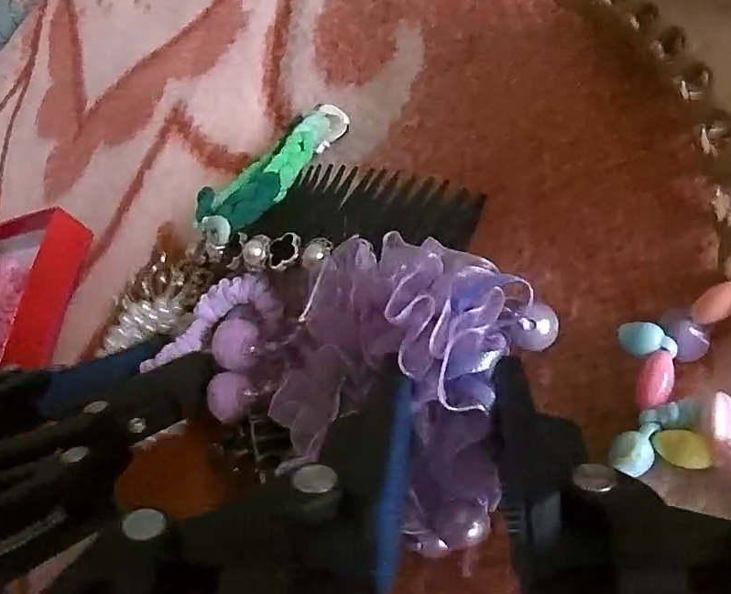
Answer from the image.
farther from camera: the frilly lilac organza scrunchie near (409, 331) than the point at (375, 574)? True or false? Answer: true
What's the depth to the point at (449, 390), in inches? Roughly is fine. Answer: 4 in
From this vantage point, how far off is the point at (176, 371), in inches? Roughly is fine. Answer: 7 in
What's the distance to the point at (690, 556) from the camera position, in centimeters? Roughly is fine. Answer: 6 cm
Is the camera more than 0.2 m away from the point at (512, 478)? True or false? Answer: false
